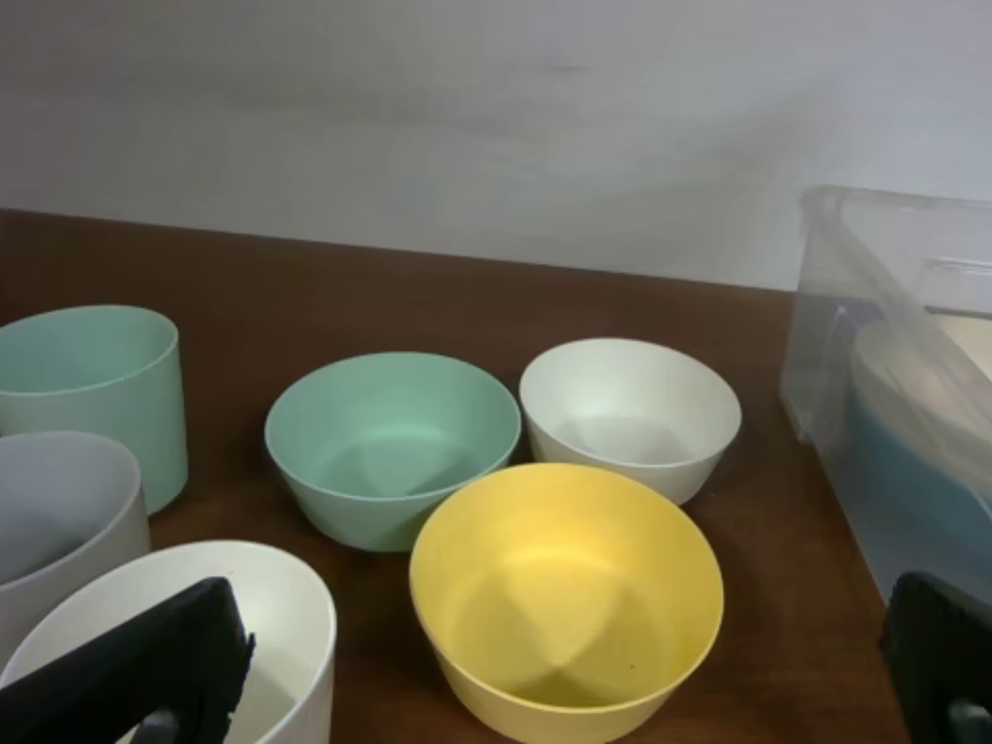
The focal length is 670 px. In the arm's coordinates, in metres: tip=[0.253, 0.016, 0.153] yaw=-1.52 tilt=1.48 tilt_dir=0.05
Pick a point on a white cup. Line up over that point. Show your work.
White cup: pixel (25, 503)
Spot straight below the gripper: below the image
Error right in the image ≈ -0.187 m
Error up in the image ≈ 0.115 m
Image right, in the arm's axes = (cos(yaw), sin(yaw)) = (cos(-1.52), sin(-1.52)) = (0.051, -0.999)
Image up, in the arm's axes = (-sin(yaw), cos(yaw)) = (0.999, 0.051)
Move = error right * image right + error up * image up = -0.187 * (0.051, -0.999) + 0.115 * (0.999, 0.051) = (0.105, 0.193) m
New position = tip + move = (0.253, 0.016) + (0.105, 0.193) = (0.358, 0.209) m
Length of the move = sqrt(0.105^2 + 0.193^2) = 0.220 m
Lined up to begin with (within 0.02 m)? 0.220 >= 0.02, so no
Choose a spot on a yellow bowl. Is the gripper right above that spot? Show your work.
Yellow bowl: pixel (563, 565)
Spot straight below the gripper: below the image
Error right in the image ≈ 0.011 m
Error up in the image ≈ 0.154 m
Image right, in the arm's axes = (cos(yaw), sin(yaw)) = (cos(-1.52), sin(-1.52)) = (0.051, -0.999)
Image up, in the arm's axes = (-sin(yaw), cos(yaw)) = (0.999, 0.051)
Move = error right * image right + error up * image up = 0.011 * (0.051, -0.999) + 0.154 * (0.999, 0.051) = (0.154, -0.003) m
New position = tip + move = (0.253, 0.016) + (0.154, -0.003) = (0.407, 0.013) m
Length of the move = sqrt(0.154^2 + (-0.003)^2) = 0.154 m
Lined up (within 0.02 m)? 0.154 >= 0.02, so no
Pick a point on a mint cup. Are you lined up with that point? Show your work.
Mint cup: pixel (71, 370)
Spot straight below the gripper: below the image
Error right in the image ≈ -0.227 m
Error up in the image ≈ 0.202 m
Image right, in the arm's axes = (cos(yaw), sin(yaw)) = (cos(-1.52), sin(-1.52)) = (0.051, -0.999)
Image up, in the arm's axes = (-sin(yaw), cos(yaw)) = (0.999, 0.051)
Move = error right * image right + error up * image up = -0.227 * (0.051, -0.999) + 0.202 * (0.999, 0.051) = (0.190, 0.237) m
New position = tip + move = (0.253, 0.016) + (0.190, 0.237) = (0.443, 0.253) m
Length of the move = sqrt(0.190^2 + 0.237^2) = 0.304 m
Lined up (within 0.02 m)? 0.304 >= 0.02, so no
